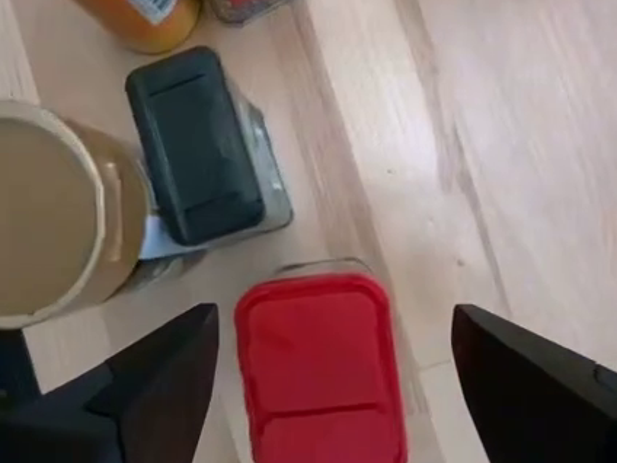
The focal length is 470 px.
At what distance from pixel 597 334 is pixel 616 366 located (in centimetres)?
1.6

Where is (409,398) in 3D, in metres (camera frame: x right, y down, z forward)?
(0.047, 0.077, 0.218)

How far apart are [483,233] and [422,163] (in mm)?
42

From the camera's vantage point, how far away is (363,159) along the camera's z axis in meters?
0.22

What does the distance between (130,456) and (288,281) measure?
0.291 feet

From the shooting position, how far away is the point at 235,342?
22.5cm

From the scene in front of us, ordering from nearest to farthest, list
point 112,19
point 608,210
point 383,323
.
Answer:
point 383,323 < point 112,19 < point 608,210

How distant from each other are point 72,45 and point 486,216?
215 mm

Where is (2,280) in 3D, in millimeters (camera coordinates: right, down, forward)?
(-78, 12, 116)

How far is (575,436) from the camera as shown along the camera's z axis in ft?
0.22

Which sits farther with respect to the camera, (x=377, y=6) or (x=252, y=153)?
(x=377, y=6)

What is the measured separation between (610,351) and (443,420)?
0.08 meters

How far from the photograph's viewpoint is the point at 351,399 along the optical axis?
0.14m

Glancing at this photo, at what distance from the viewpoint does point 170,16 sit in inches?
7.90

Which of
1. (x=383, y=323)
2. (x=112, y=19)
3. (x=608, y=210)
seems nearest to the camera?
(x=383, y=323)

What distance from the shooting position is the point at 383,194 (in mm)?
218

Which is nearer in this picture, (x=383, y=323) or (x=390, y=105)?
(x=383, y=323)

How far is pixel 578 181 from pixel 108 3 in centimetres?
20.7

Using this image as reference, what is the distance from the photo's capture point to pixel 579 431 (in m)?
0.07

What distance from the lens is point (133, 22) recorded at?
0.19 metres

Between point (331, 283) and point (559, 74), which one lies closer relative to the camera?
point (331, 283)

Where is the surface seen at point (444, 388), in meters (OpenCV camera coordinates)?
(0.062, 0.072, 0.217)

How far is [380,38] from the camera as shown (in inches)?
8.53
